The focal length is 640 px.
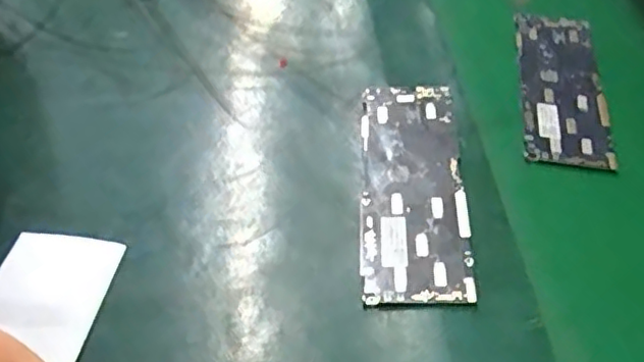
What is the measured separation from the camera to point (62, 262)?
268 millimetres

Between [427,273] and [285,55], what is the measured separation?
0.566 ft

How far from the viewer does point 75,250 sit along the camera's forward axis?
0.270 m

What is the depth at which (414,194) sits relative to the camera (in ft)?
0.930

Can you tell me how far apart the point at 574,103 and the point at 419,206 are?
121 mm

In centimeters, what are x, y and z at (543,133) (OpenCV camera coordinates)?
(11.3, -2.4, 32.7)

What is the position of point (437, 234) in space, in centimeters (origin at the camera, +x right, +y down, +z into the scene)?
(4.9, 2.2, 27.1)

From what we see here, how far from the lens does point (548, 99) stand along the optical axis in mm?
344

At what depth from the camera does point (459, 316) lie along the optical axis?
24.6 cm

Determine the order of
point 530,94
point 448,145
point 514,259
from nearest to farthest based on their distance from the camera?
point 514,259
point 448,145
point 530,94

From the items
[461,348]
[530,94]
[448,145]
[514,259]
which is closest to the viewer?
[461,348]

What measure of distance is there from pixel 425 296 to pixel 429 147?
8.2cm

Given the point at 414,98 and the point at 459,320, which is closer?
the point at 459,320

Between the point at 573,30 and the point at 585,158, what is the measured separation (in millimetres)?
104

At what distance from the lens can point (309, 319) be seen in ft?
0.932

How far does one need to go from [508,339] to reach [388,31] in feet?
0.654

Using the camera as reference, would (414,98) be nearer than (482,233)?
No

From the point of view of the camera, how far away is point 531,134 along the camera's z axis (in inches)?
12.87

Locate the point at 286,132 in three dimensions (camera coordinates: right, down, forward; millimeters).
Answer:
(-19, -26, 344)

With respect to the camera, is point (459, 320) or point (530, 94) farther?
point (530, 94)

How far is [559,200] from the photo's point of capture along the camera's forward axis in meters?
0.303

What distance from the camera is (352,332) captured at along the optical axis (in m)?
0.265

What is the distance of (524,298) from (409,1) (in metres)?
0.213
